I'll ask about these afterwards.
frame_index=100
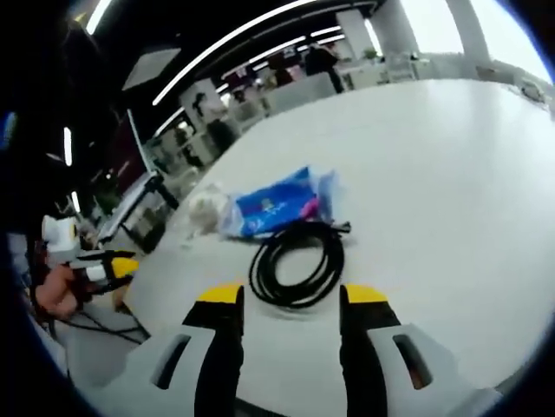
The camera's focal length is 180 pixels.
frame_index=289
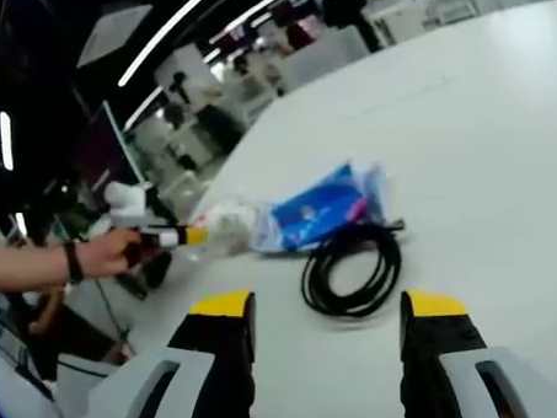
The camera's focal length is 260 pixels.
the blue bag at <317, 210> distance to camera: 35.1 centimeters
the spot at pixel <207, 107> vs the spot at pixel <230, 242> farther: the spot at pixel <207, 107>
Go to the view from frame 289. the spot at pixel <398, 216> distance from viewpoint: 28.4 centimeters
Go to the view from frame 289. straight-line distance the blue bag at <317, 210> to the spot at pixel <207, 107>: 351.1 centimeters
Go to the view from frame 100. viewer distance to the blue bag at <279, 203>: 28.5 centimeters
